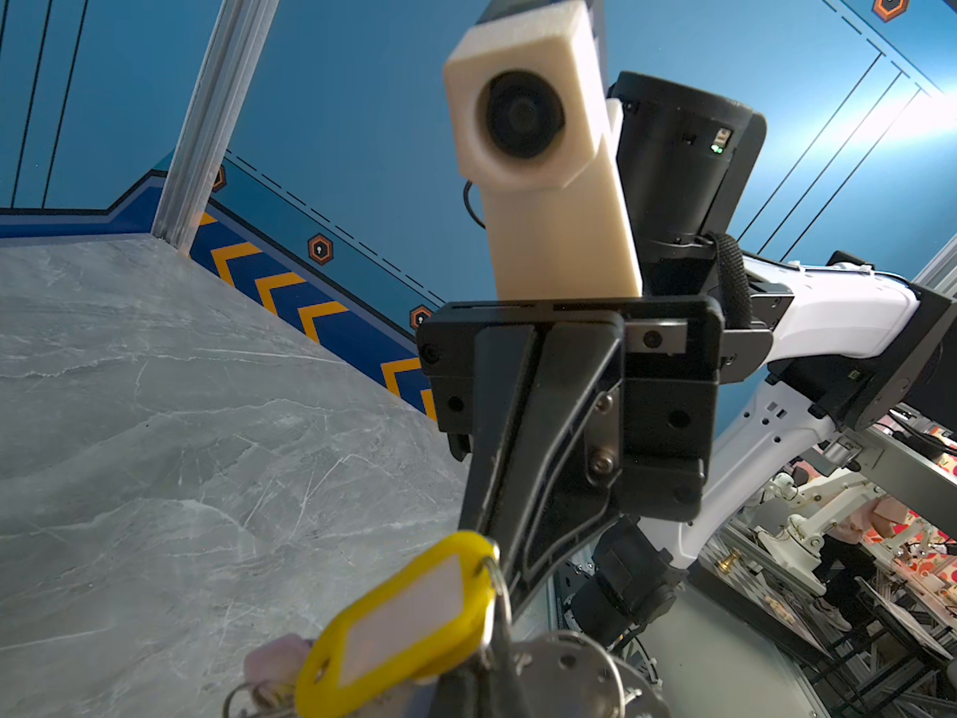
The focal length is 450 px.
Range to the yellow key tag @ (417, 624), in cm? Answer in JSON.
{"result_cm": 8.2}
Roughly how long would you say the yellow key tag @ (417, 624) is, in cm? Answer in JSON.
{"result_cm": 4.4}
